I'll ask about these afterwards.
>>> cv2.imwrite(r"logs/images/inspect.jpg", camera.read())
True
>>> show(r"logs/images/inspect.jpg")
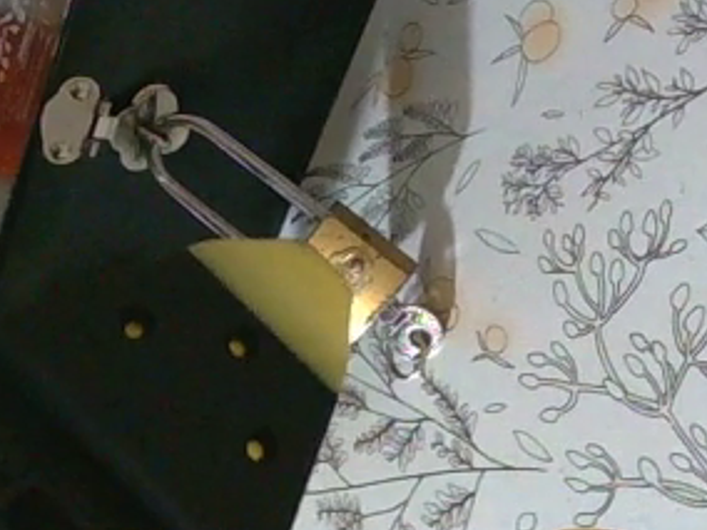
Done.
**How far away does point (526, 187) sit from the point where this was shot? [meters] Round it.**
0.23 m

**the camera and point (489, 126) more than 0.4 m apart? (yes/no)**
No

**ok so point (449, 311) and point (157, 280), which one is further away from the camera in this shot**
Point (449, 311)

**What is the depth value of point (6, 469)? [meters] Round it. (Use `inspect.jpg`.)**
0.15 m

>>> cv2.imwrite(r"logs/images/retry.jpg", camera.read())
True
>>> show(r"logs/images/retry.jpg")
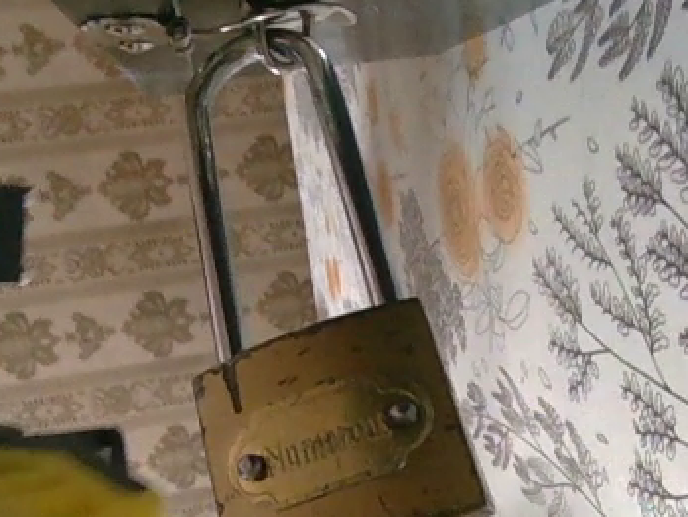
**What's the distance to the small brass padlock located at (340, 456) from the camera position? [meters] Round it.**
0.09 m

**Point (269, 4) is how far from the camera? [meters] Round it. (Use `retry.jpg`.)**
0.12 m

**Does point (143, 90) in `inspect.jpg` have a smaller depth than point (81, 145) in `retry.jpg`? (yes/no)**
Yes

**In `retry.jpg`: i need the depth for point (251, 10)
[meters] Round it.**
0.12 m

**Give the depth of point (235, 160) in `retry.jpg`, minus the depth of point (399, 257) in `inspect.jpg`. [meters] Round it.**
0.57 m

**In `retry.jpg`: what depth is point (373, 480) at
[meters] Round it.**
0.08 m

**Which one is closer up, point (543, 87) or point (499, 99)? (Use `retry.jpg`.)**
Point (543, 87)

